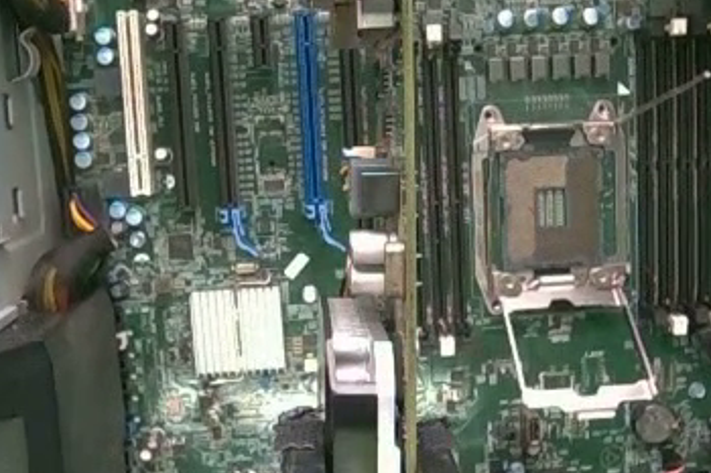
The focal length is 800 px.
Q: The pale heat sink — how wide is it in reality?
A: 4.4 cm
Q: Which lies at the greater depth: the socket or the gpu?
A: The socket
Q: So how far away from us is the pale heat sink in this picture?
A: 39.2 cm
